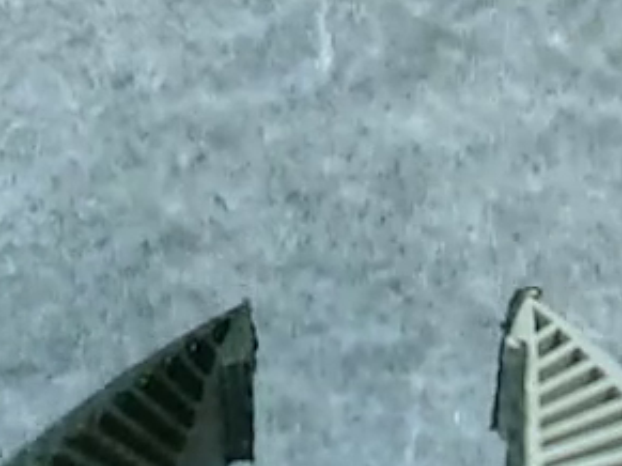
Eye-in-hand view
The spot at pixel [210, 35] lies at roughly one hundred fifty-nine millimetres from the camera.
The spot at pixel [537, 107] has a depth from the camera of one hundred fifty-three millimetres.
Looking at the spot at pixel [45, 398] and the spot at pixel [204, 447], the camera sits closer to the spot at pixel [204, 447].
